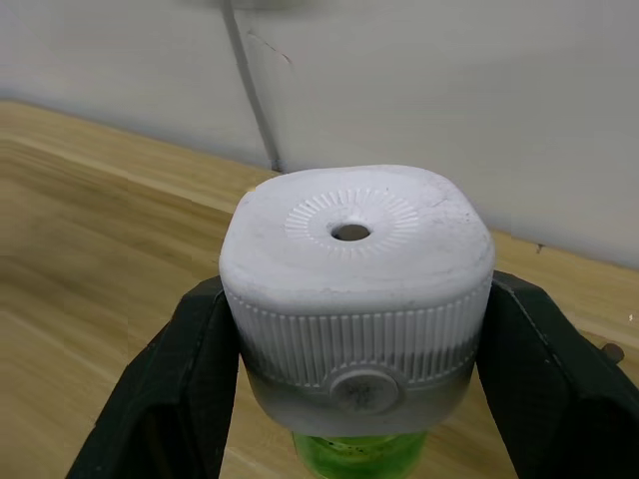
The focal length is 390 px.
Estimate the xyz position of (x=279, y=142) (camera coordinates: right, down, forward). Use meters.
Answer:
(-0.034, -0.077, 0.308)

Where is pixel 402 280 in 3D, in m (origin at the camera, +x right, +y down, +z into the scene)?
(0.014, 0.007, 0.066)

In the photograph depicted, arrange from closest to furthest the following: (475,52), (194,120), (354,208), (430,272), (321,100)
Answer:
(430,272) → (354,208) → (475,52) → (321,100) → (194,120)

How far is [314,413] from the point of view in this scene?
0.080 m

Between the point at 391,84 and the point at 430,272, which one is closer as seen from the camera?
the point at 430,272

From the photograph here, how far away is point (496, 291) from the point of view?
3.21 inches

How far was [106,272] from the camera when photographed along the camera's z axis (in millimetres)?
267

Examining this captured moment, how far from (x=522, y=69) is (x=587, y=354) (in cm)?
16.6

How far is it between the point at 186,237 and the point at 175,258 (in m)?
0.020

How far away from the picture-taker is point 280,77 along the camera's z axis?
0.848 feet

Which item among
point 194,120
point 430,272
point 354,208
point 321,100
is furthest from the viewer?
point 194,120

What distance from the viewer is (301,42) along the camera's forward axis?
230 mm

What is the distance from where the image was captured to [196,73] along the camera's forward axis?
0.295 meters

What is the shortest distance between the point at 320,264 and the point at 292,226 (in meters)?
0.016

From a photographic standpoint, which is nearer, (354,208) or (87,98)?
(354,208)

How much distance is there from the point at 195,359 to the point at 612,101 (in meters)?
0.207

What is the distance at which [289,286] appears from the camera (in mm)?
67

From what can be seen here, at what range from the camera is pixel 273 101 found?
0.913ft

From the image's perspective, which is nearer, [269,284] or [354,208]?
[269,284]

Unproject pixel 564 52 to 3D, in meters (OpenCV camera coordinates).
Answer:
(0.107, -0.083, 0.169)

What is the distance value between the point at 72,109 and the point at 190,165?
202mm

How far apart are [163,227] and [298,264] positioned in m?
0.246

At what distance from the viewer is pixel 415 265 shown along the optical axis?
69mm
